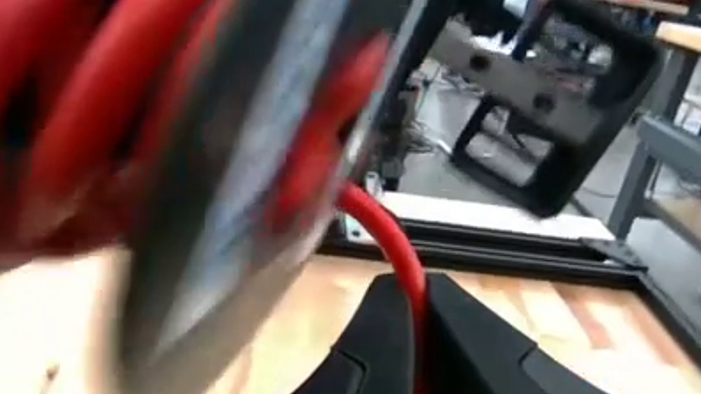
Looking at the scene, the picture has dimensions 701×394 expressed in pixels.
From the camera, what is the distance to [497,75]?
6.47 inches

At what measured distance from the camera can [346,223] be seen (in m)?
0.62

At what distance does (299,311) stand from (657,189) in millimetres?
1830

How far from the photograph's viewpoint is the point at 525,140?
16.4cm

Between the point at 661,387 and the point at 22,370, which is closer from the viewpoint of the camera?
the point at 22,370

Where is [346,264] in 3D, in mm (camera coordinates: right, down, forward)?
(-4, 70, 599)

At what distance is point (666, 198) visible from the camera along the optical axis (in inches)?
76.90

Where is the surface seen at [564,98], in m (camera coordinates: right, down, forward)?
(0.060, -0.028, 0.161)

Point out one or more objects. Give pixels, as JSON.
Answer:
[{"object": "spool", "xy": [145, 89]}, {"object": "loose red strand", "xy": [405, 258]}]

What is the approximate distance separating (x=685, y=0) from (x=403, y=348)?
17.489 feet

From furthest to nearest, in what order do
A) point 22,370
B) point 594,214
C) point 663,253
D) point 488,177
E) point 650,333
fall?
point 594,214 → point 663,253 → point 650,333 → point 22,370 → point 488,177

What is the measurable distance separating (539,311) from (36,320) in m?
0.46

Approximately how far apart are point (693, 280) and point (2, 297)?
8.728 feet

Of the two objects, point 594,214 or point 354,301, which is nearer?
point 354,301

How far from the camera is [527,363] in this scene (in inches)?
2.69

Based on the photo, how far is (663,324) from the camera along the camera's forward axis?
0.58 metres

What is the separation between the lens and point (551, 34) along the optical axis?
163mm

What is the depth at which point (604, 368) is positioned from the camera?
501 millimetres
